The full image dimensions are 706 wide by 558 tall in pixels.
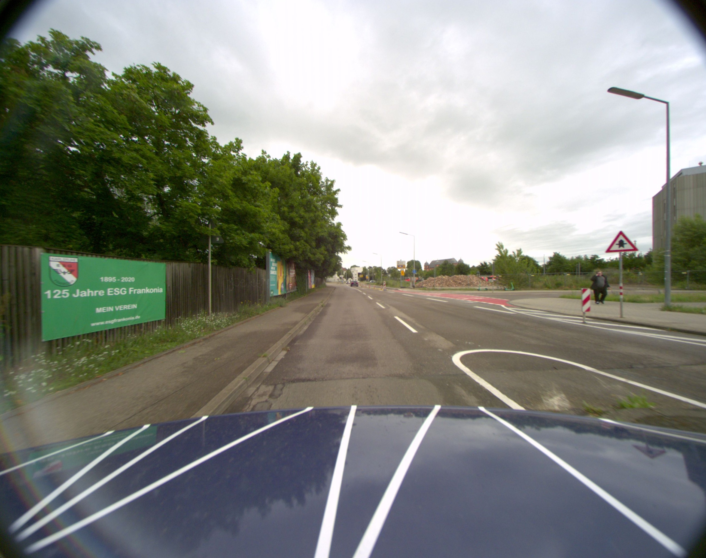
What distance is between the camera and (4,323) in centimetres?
377

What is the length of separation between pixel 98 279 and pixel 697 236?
160ft

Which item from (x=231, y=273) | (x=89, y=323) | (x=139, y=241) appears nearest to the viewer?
(x=89, y=323)

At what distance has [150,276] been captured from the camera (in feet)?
20.4

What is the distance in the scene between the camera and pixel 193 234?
6852mm

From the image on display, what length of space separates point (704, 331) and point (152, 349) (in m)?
15.2

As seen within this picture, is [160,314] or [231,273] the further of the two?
[231,273]

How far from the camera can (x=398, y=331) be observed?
8598mm

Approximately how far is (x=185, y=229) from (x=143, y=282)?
185cm

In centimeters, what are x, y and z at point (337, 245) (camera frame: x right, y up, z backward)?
(-163, 351, -2438)

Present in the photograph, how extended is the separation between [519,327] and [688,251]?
37.4 meters

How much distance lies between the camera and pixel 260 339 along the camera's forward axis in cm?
671

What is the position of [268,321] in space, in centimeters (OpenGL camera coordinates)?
(-323, -152, -937)

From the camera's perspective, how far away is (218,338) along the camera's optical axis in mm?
6723

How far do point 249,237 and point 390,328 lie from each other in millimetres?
6394

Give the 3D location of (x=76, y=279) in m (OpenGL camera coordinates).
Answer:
(-5.25, 0.03, -4.68)

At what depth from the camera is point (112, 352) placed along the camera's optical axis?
16.5 ft

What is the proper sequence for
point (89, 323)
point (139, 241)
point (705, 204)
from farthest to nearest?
1. point (705, 204)
2. point (139, 241)
3. point (89, 323)

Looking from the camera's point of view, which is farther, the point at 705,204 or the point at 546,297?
the point at 705,204

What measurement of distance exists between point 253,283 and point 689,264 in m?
45.3

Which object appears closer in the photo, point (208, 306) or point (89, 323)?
point (89, 323)

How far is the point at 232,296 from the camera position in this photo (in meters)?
9.90

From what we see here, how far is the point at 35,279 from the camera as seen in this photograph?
4106 mm
